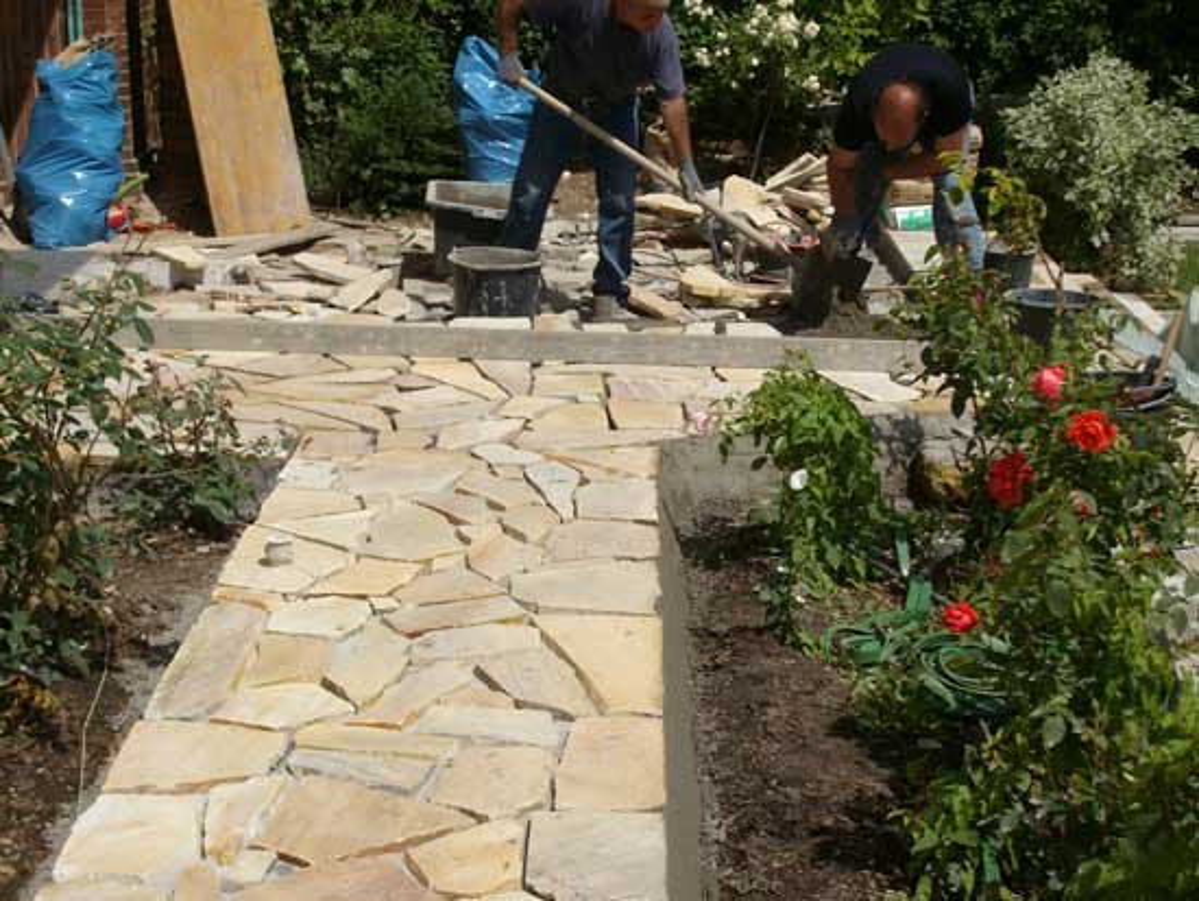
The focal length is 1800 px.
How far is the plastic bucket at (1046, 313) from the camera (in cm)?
678.5
